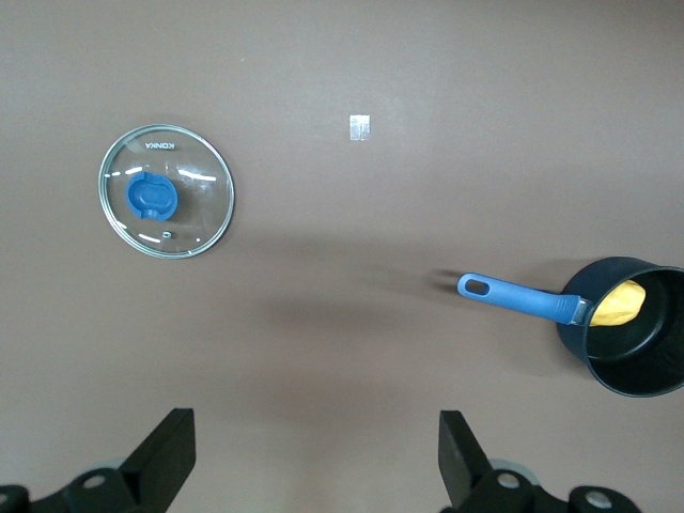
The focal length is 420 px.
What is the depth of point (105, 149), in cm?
51.8
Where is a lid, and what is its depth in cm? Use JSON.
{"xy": [167, 195], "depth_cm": 48.8}
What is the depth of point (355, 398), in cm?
59.9
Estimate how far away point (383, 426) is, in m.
0.61
